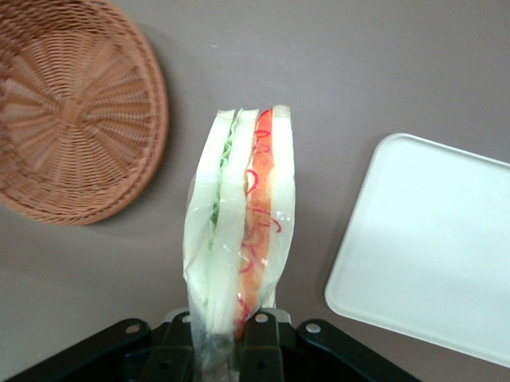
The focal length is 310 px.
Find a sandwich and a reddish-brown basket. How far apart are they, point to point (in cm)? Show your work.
Sandwich: at (239, 239), depth ≈ 12.7 cm
Reddish-brown basket: at (68, 111), depth ≈ 41.8 cm
Offset across the image ≈ 28.3 cm
Depth offset = 41.8 - 12.7 = 29.1 cm
Total distance = √(offset across the image² + depth offset²) = √(28.3² + 29.1²) = 40.6 cm
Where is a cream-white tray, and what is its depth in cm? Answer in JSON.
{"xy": [430, 247], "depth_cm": 42.0}
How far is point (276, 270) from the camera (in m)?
0.125
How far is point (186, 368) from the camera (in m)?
0.085
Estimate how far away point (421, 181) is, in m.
0.408
